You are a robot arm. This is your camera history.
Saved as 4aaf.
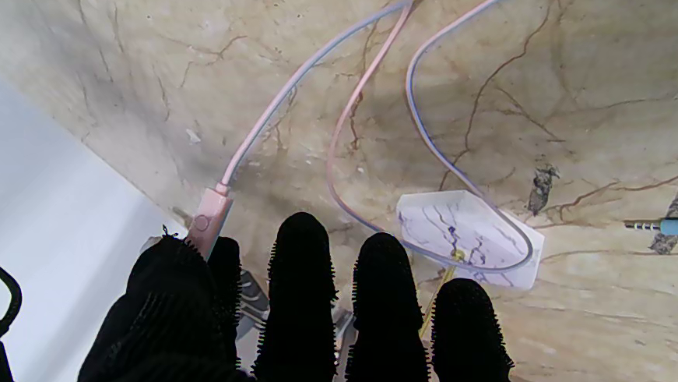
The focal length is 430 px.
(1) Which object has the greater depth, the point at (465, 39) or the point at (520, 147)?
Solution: the point at (520, 147)
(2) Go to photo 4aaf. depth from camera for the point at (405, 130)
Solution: 24.4 centimetres
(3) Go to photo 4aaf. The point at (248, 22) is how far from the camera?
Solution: 23.7 centimetres
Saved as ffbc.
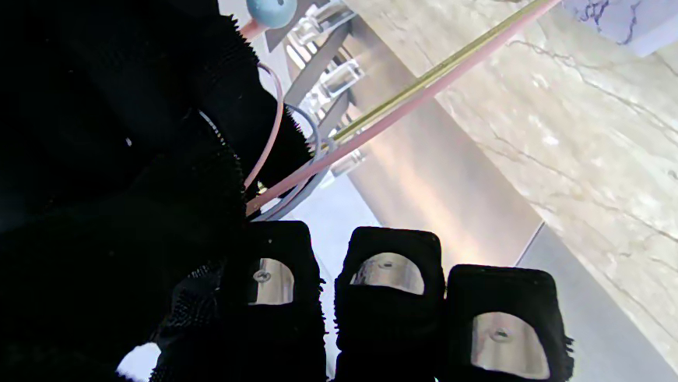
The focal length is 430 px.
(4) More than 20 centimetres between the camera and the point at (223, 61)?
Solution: no
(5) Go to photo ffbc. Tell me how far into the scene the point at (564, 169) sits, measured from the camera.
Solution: 36.0 centimetres
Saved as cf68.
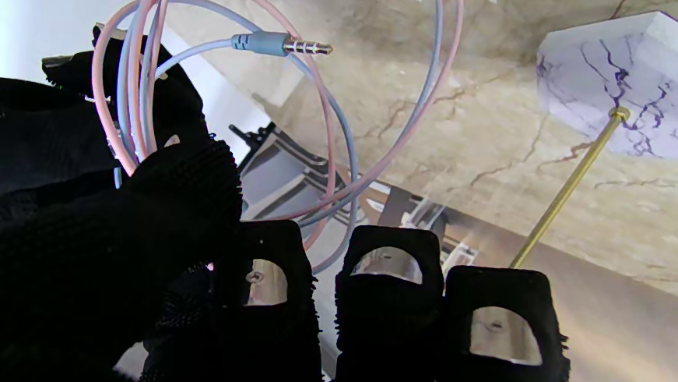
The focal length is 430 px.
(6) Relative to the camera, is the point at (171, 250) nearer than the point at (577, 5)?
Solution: yes
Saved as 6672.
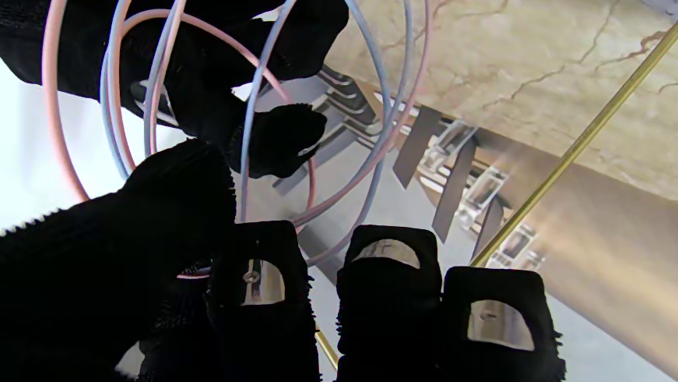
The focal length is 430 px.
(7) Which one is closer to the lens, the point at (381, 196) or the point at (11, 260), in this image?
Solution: the point at (11, 260)
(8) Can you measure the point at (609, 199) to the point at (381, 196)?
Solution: 30.6 centimetres
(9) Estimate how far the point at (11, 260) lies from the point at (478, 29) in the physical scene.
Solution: 40.9 centimetres
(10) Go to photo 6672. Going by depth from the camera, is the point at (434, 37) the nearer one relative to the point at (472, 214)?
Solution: yes
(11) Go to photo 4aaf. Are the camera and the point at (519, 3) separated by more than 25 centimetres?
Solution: no
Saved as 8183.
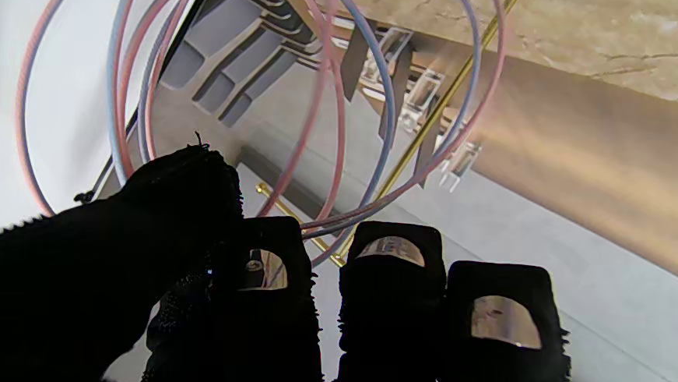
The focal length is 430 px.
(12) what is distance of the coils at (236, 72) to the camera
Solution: 91.3 centimetres
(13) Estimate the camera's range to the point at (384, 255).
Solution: 9.9 centimetres
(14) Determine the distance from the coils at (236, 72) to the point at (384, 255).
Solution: 88.9 centimetres
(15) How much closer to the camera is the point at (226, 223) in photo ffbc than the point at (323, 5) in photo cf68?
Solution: 26.2 centimetres
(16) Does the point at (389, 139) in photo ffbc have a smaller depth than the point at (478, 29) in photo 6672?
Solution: no
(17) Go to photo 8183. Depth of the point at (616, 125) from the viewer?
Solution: 48.5 centimetres
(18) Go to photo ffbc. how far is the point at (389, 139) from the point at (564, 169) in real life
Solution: 22.6 centimetres
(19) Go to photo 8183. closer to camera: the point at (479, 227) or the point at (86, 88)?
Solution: the point at (479, 227)
